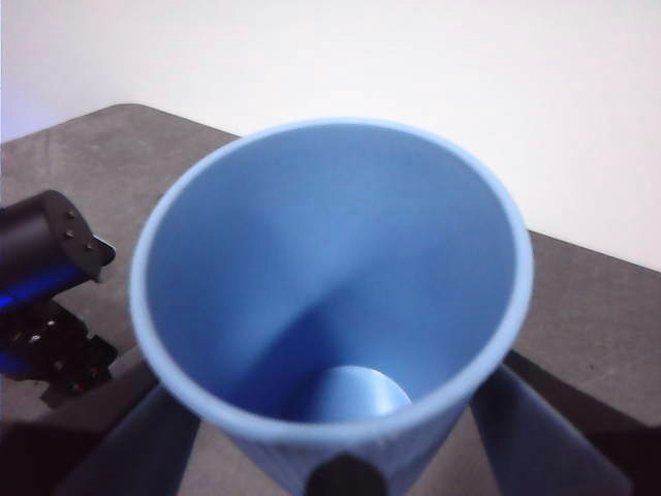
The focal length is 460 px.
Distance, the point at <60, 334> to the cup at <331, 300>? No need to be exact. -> Roughly 0.32 m
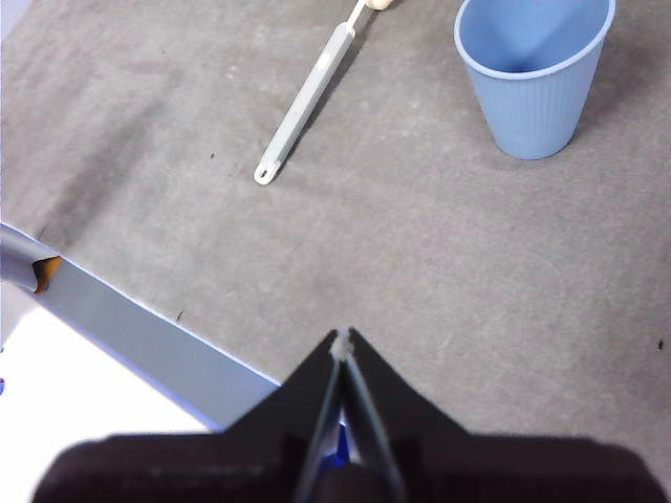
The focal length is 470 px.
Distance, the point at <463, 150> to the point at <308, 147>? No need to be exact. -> Roughly 0.14 m
